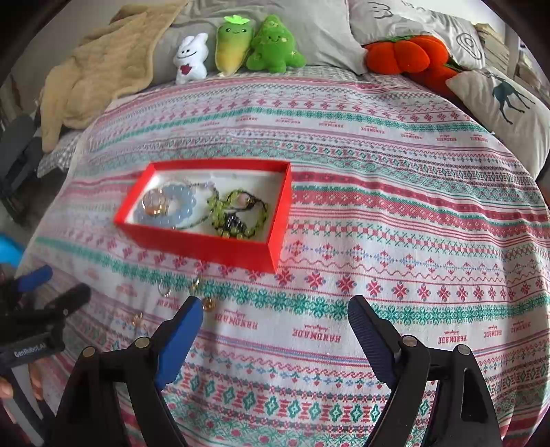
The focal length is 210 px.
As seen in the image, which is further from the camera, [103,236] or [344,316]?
[103,236]

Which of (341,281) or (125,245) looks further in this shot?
(125,245)

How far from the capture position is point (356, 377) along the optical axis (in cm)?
14.3

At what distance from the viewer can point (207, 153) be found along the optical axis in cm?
27.6

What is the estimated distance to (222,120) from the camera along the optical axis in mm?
330

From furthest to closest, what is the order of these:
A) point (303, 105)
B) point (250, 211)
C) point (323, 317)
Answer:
point (303, 105), point (250, 211), point (323, 317)

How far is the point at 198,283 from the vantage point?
0.198 m

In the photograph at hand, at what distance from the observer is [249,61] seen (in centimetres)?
43.7

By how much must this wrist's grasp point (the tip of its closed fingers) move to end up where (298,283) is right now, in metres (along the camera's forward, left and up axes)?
(0.058, -0.019, -0.001)

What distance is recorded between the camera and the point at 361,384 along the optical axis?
0.138 meters

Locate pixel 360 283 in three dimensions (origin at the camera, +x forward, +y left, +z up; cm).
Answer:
(17.8, -7.6, -3.8)

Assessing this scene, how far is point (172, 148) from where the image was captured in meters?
0.295

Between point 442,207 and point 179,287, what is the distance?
1.084ft

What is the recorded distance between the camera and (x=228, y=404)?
0.131 meters

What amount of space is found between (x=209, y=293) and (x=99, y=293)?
0.155 metres

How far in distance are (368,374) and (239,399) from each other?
10.9 cm

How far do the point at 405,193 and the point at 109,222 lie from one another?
40.1 centimetres

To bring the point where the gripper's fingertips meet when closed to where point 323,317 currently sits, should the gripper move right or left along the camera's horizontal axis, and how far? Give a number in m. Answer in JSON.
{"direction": "right", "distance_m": 0.040}

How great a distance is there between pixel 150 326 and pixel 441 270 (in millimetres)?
311

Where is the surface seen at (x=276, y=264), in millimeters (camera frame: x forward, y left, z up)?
(192, -1, -21)

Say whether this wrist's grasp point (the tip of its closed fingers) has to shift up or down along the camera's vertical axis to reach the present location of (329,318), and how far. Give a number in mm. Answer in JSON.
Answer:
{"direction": "down", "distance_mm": 29}

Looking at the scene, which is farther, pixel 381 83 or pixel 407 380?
pixel 381 83

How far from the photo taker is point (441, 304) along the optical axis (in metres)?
0.159

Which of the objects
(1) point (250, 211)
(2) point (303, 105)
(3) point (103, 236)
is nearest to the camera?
(1) point (250, 211)

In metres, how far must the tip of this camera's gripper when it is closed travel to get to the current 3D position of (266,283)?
0.065

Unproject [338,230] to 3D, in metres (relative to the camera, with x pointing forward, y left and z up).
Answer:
(0.209, -0.064, 0.012)

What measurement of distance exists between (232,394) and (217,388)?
0.046 feet
